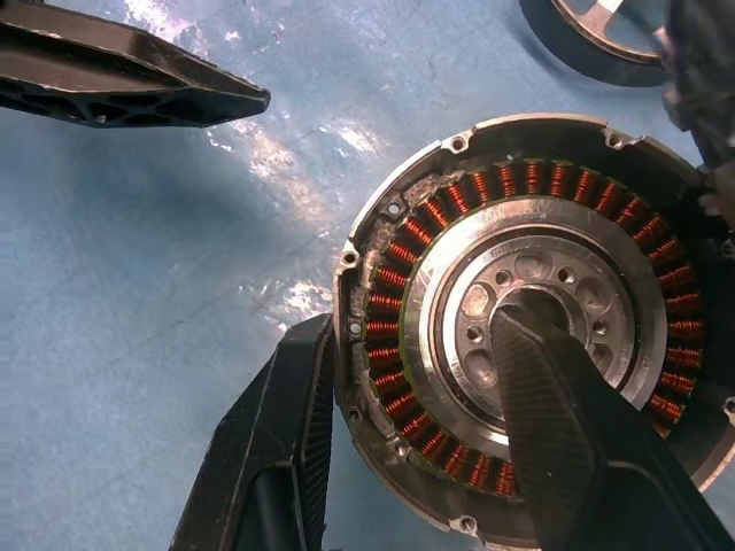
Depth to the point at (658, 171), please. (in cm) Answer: 9 centimeters
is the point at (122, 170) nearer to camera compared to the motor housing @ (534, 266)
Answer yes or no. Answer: No
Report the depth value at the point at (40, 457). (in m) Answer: 0.14 meters
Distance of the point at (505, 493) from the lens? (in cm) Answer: 10 centimeters
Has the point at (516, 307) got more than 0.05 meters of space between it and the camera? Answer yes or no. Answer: Yes
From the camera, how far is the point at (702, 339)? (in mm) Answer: 100 millimeters
